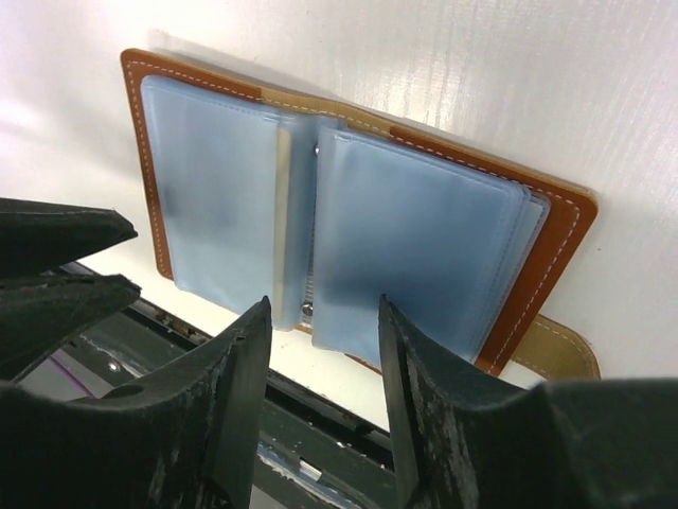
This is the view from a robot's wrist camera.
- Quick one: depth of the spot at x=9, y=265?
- Maybe 13.8 centimeters.
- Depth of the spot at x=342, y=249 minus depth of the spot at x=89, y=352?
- I'd say -24.3 centimeters.
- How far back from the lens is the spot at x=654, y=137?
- 9.0 centimeters from the camera.
